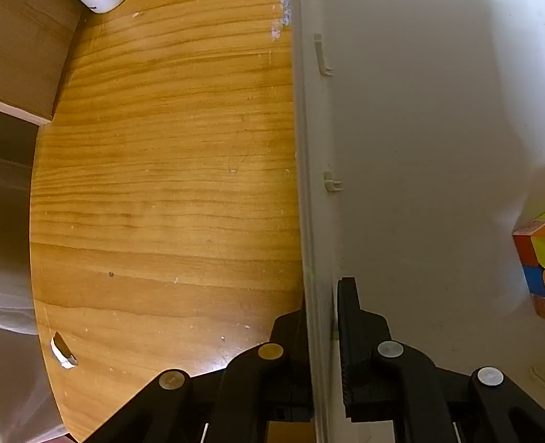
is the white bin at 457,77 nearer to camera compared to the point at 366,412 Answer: nope
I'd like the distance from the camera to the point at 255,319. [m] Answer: roughly 0.193 m
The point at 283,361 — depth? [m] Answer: roughly 0.087 m
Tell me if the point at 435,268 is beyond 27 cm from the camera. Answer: nope
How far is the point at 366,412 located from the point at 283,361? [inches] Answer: roughly 1.1 in
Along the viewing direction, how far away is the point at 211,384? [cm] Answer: roughly 8.2 cm
